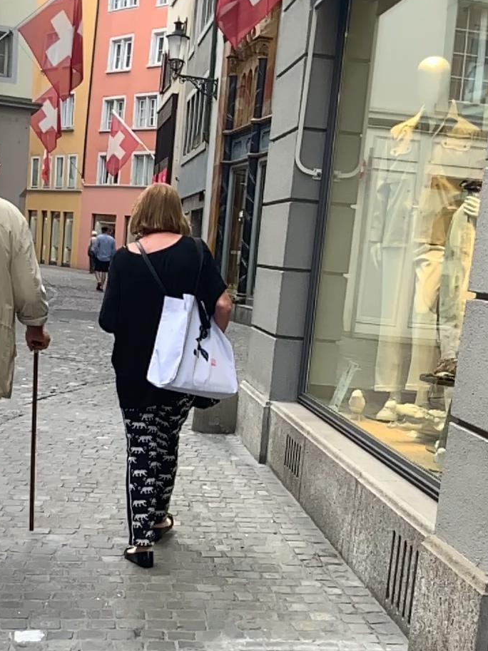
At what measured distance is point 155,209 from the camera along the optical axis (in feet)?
15.1

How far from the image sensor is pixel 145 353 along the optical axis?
4498 mm

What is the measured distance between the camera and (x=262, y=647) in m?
3.74

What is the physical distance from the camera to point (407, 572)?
398cm

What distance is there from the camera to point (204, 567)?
4603 mm
